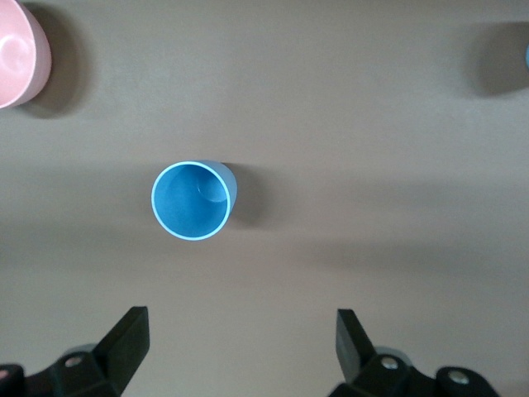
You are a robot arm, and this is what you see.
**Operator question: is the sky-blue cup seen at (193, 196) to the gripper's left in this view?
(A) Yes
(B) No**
A

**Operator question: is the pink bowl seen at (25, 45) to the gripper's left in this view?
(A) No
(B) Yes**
B

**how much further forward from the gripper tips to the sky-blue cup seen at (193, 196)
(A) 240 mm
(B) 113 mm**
A

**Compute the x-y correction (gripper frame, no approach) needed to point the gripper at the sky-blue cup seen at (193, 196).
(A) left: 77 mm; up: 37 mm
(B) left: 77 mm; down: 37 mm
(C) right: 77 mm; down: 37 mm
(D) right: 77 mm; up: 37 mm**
A

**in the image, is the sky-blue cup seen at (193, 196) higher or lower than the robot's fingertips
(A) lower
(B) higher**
B

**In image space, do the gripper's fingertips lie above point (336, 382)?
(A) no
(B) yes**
B

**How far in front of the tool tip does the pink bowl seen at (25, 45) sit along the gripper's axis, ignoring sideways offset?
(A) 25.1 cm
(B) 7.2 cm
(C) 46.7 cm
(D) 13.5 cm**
A

